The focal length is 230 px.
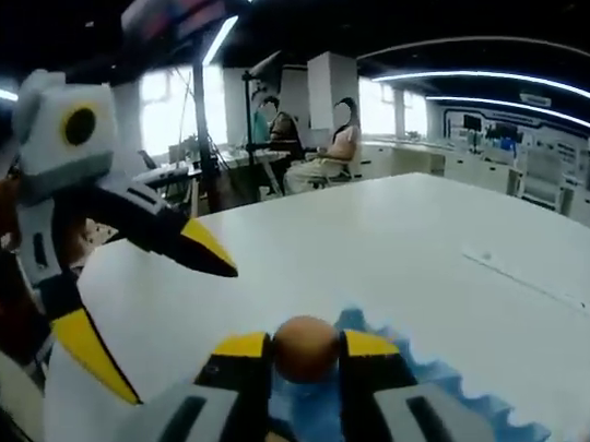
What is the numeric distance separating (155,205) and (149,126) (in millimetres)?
4358

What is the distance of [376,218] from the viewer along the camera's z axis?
43.1cm

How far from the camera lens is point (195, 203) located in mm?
1794

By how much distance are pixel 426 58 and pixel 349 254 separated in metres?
4.97

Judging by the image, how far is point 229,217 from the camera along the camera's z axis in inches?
19.34

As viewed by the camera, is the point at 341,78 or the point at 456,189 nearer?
the point at 456,189

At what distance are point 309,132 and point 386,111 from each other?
7.682 feet

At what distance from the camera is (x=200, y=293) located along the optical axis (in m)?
0.25

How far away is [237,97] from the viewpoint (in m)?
3.88

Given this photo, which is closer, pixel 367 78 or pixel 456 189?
pixel 456 189

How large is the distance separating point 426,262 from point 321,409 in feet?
0.81

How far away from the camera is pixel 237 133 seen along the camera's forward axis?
4.08m

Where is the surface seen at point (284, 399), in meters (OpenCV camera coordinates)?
(-0.007, 0.102, 0.101)

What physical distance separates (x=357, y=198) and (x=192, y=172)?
17.61 inches

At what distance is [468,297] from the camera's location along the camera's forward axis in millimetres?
195

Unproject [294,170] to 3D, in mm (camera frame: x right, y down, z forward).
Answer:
(-7, -470, 2107)

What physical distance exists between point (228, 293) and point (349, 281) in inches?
5.59

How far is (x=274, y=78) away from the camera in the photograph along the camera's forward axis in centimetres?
141.0

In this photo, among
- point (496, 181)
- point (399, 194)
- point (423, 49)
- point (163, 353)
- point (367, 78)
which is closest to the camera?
point (163, 353)

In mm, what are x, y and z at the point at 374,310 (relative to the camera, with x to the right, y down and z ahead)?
(79, 90, 208)

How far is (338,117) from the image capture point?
3.80 meters

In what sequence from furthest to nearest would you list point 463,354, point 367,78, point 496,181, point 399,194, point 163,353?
1. point 367,78
2. point 496,181
3. point 399,194
4. point 163,353
5. point 463,354

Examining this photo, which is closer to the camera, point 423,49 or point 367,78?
point 423,49
